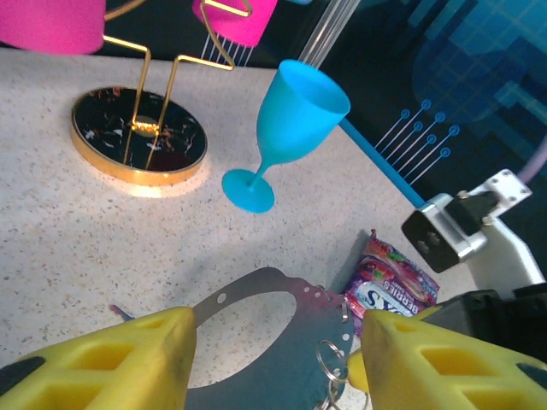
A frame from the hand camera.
Question: If you rotated the image a half turn, which side of the purple sweet packet near (395, 278) would the blue goblet near (291, 129) be on, left or right?
Answer: Right

Question: Turned upside down by a half turn, would the image show the purple sweet packet near (395, 278) in its right half?
Answer: No

